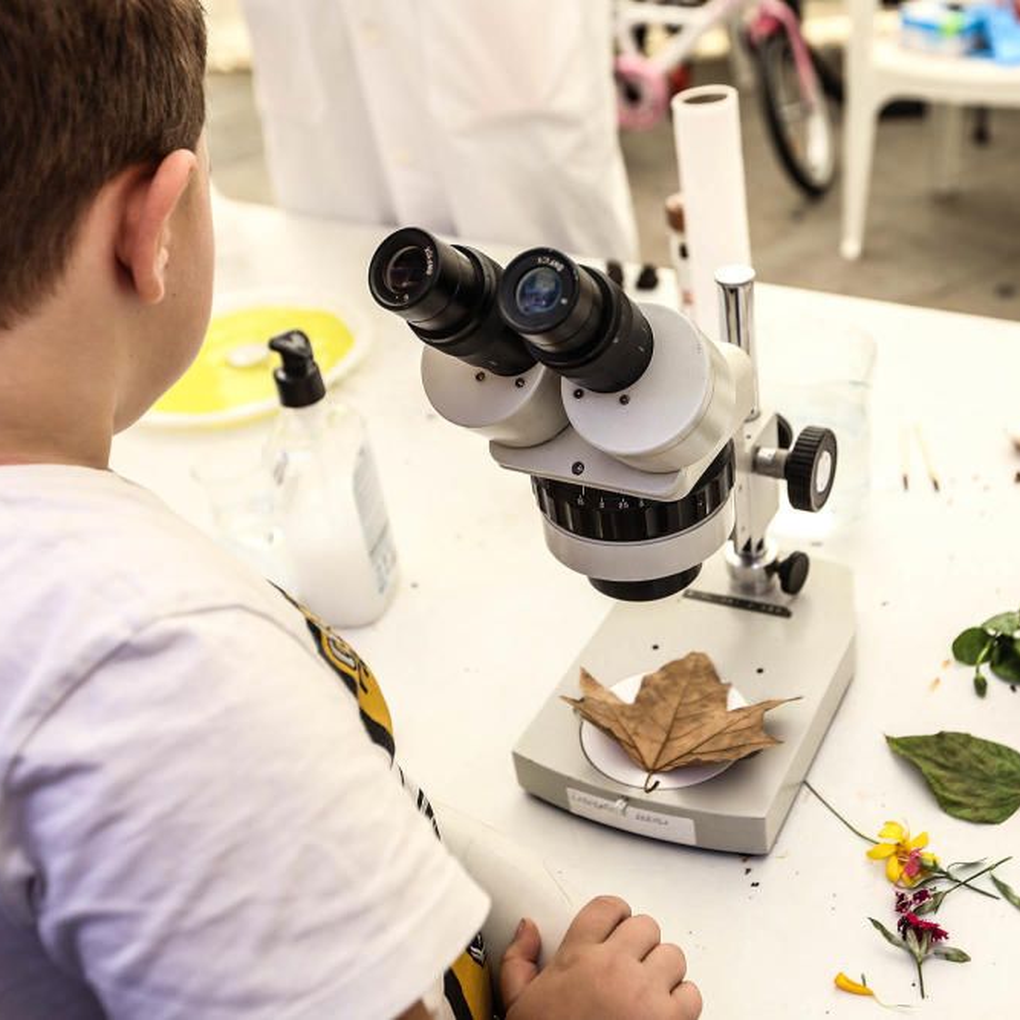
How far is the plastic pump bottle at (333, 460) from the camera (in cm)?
96.1
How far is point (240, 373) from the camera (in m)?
1.32
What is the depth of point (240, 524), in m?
1.07
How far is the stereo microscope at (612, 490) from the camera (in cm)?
69.7
